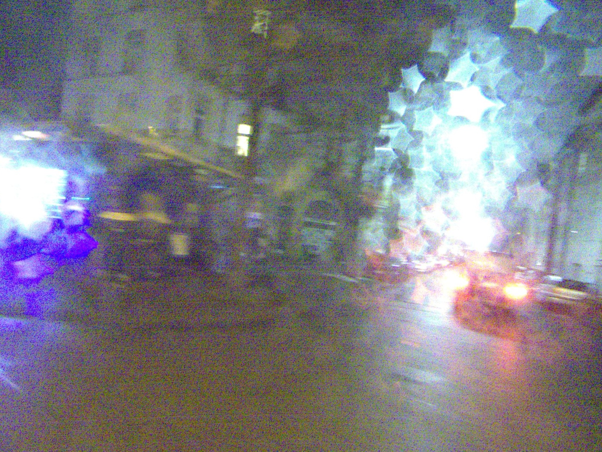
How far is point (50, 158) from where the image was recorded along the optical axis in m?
7.66

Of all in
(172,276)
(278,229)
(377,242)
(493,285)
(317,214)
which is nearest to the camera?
(172,276)

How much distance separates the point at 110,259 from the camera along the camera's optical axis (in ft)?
23.0

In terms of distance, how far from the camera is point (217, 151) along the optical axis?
21163 mm

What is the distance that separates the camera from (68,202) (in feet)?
25.2

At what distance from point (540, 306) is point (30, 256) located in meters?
19.2

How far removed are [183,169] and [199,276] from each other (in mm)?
2686

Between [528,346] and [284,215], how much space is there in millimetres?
17597

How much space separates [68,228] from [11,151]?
2.52 m

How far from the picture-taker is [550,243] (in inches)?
1645

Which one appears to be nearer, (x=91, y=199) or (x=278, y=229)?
(x=91, y=199)

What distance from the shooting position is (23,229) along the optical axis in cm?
835

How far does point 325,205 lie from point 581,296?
16.2 metres

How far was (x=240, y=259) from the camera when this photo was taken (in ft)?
25.6

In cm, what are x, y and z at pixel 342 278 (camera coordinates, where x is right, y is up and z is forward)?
(162, -198, 1452)

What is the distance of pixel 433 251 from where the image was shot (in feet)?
257

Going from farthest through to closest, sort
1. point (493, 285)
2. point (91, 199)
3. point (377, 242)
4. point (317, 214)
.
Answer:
point (377, 242) > point (317, 214) > point (493, 285) > point (91, 199)

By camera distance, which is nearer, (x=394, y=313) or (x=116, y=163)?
(x=116, y=163)

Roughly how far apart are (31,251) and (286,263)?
451 inches

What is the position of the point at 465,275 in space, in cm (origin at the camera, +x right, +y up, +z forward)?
(505, -148, 1163)

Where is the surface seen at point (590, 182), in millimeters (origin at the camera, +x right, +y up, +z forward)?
(22512, 3225, 29945)

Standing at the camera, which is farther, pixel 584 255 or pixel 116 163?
pixel 584 255

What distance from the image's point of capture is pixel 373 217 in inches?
1144
